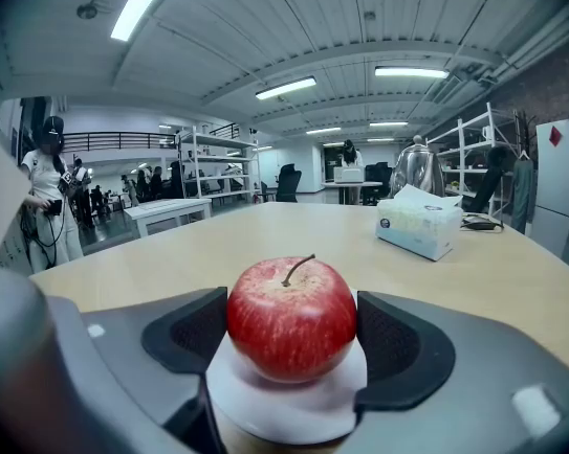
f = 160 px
| pixel (300, 110) vs pixel (373, 85) farther | Pixel (300, 110) |
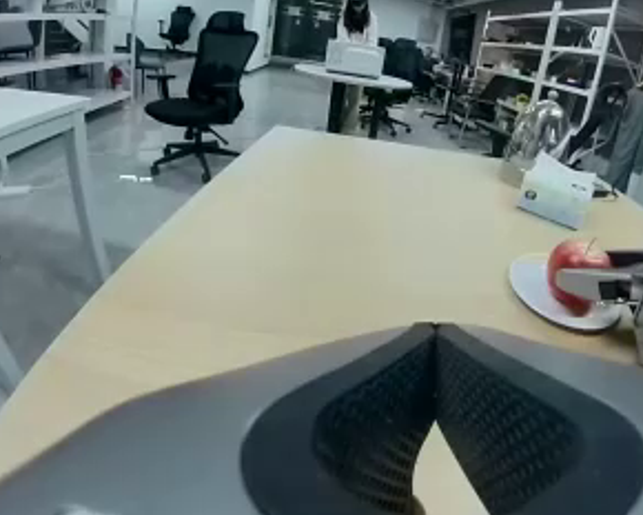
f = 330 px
| pixel (615, 23) vs the apple at (570, 254) farther | Pixel (615, 23) |
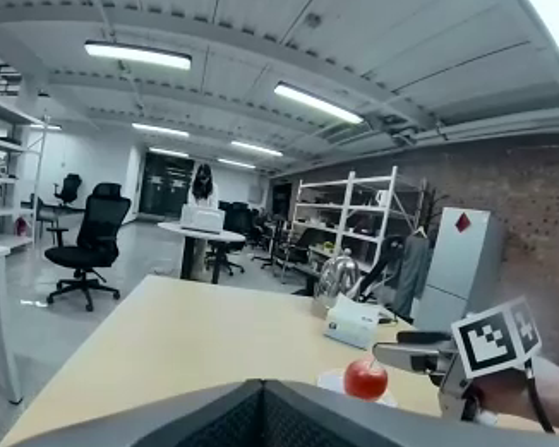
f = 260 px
| pixel (343, 370) vs pixel (415, 93) farther | Pixel (415, 93) |
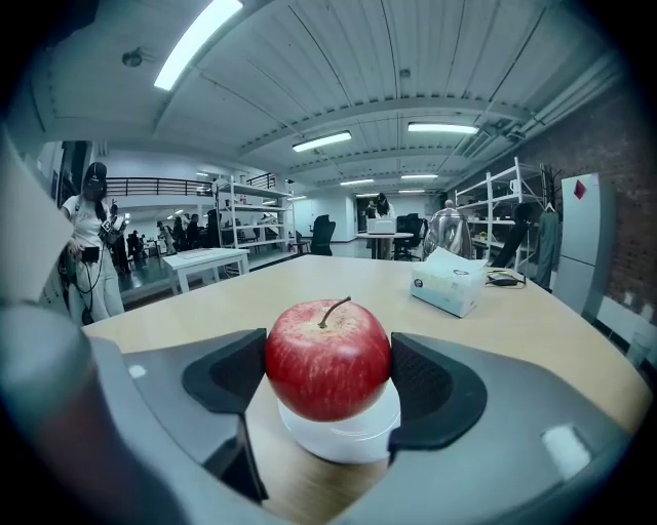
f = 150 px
| pixel (215, 216) vs pixel (286, 123) farther | Pixel (215, 216) |
